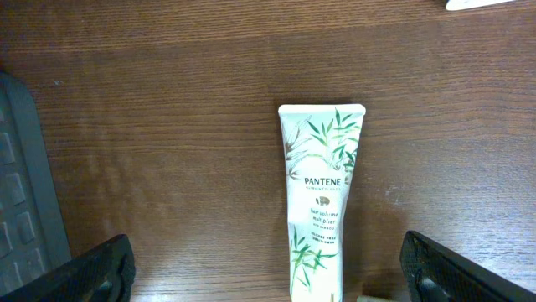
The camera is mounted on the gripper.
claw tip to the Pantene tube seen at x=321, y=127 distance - 16.1 cm
